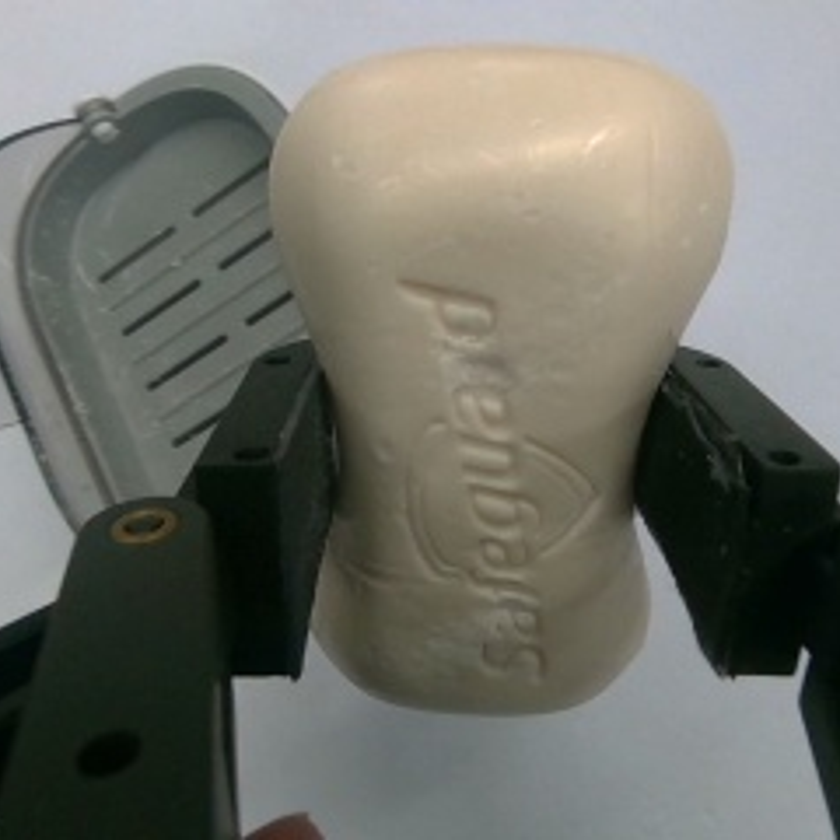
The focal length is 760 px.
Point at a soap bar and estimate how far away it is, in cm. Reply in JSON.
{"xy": [502, 176], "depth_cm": 7.9}
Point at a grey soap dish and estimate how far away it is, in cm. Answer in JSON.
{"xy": [110, 215], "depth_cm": 19.5}
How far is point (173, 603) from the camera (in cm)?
6.4
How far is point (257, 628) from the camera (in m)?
0.081
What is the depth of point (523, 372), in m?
0.088
